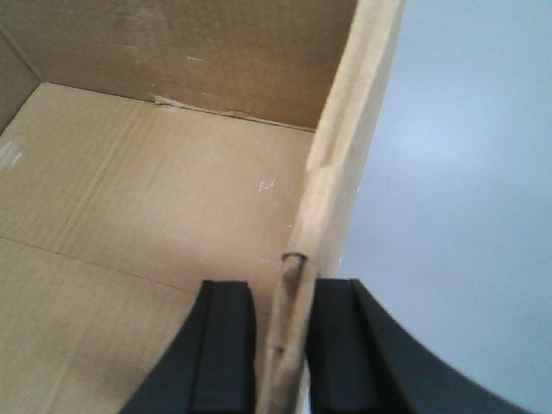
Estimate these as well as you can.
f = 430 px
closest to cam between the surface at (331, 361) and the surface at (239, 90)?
The surface at (331, 361).
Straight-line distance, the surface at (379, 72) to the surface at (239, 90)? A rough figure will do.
~22 centimetres.
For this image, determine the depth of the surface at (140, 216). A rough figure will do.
~32 centimetres.
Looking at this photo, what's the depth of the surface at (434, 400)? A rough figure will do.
~6 centimetres.
